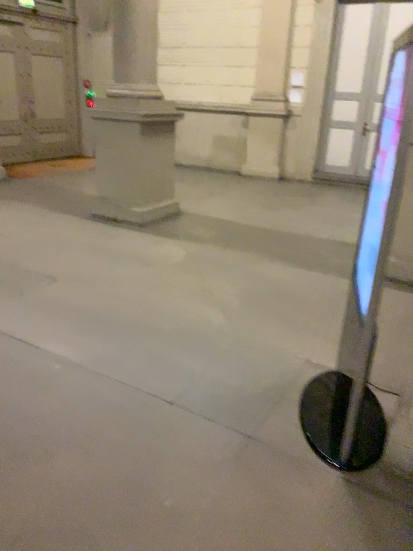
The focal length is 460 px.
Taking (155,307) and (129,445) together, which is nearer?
(129,445)

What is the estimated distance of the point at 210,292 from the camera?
3.91 m

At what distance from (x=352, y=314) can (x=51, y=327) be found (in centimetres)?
224

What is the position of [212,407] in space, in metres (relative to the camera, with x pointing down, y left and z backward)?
(0.74, -0.04, -2.47)

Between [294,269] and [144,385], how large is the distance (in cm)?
238

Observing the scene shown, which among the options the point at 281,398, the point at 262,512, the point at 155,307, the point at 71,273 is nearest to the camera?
the point at 262,512

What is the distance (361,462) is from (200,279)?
2336 mm

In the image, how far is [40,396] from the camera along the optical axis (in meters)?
2.47

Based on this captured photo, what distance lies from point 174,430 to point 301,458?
62cm

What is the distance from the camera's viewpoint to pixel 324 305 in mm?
3752

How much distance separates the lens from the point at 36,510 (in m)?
1.81

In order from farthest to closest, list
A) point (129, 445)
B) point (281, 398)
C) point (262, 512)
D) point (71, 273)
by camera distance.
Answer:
point (71, 273) → point (281, 398) → point (129, 445) → point (262, 512)

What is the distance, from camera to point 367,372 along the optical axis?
85.4 inches

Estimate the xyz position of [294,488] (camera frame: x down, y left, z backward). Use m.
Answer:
(0.94, -0.38, -1.97)

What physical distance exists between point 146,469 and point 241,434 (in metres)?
0.51

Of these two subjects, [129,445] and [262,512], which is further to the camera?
[129,445]

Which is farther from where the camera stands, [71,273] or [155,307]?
[71,273]

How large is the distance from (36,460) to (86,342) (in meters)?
1.06

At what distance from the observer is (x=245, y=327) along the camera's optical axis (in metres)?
3.35

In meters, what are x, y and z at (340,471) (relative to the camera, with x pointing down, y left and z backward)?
(0.91, -0.61, -2.08)

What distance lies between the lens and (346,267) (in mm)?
4648

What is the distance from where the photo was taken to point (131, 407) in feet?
7.99

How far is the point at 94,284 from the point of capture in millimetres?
3961
